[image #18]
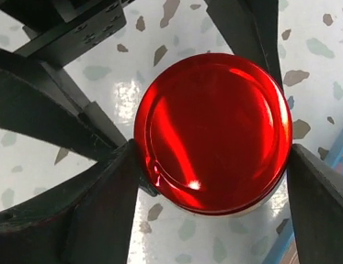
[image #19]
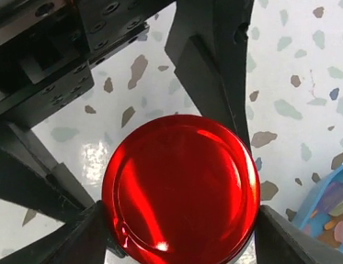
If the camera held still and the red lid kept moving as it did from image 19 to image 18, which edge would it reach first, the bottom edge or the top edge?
The top edge
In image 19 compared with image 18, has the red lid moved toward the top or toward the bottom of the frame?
Toward the bottom
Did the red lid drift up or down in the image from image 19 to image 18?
Up
